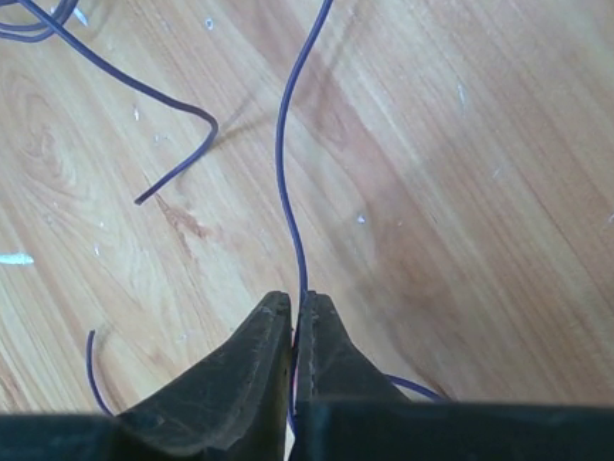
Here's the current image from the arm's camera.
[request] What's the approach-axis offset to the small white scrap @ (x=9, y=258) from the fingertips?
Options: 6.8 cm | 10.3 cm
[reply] 6.8 cm
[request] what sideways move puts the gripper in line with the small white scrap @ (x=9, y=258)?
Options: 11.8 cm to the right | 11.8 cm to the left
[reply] 11.8 cm to the left
